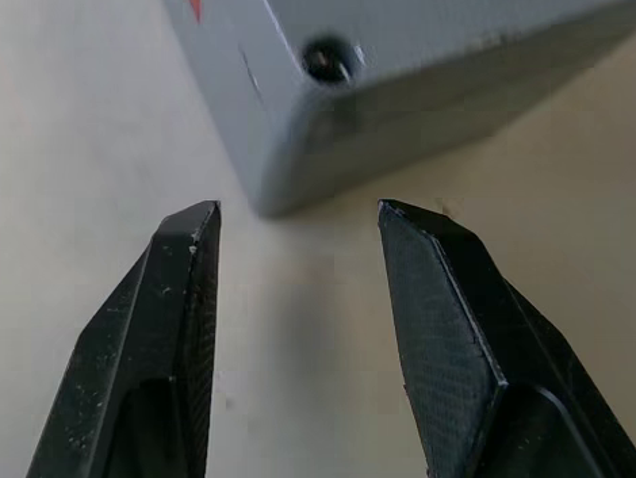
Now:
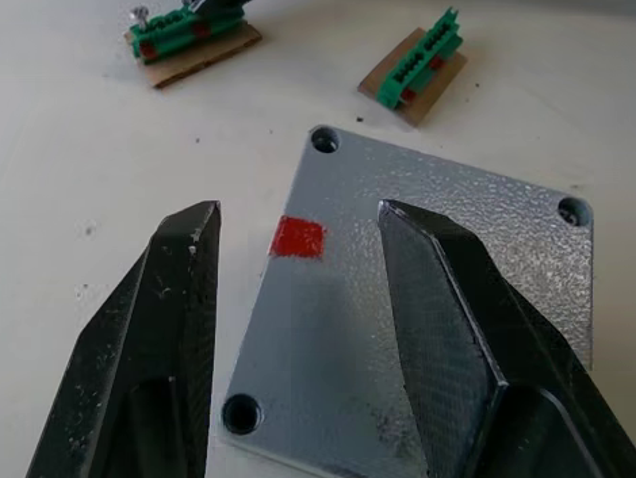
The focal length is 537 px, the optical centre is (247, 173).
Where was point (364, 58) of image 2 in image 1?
out of view
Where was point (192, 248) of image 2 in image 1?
on the gripper
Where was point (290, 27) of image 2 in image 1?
out of view
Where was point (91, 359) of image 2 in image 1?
on the gripper
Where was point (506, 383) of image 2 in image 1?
on the gripper
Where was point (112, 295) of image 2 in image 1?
on the gripper
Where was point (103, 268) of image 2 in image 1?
out of view
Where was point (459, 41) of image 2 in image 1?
out of view
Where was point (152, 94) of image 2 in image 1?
out of view
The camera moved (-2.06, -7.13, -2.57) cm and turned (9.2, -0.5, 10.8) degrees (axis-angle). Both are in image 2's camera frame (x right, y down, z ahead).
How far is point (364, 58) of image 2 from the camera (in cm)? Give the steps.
Same point in image 1: out of view, so can't triangulate
Depth by eye ≈ 22.6 cm
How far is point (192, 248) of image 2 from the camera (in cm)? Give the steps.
Same point in image 1: it moves with the camera, so can't triangulate
Depth by eye ≈ 7.5 cm
